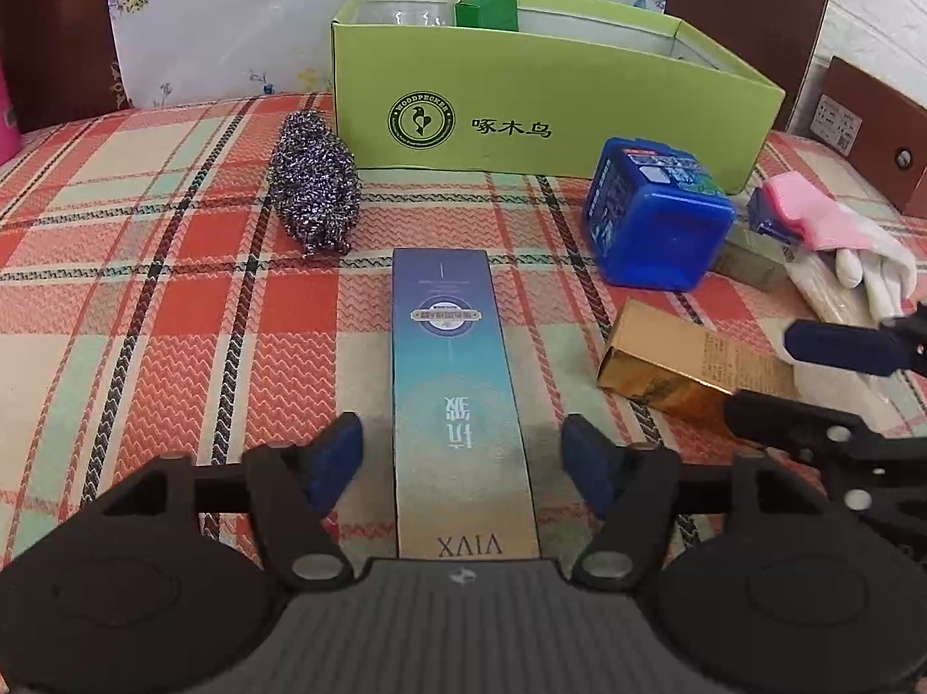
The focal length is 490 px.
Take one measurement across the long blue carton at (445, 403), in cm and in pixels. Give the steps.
Physical span: about 3.5 cm
Endpoints: (394, 406), (514, 401)
Span in the image = sqrt((514 - 394)^2 + (406 - 401)^2) = 120 px
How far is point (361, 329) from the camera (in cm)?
19.2
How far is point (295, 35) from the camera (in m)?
0.340
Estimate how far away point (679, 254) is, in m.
0.212
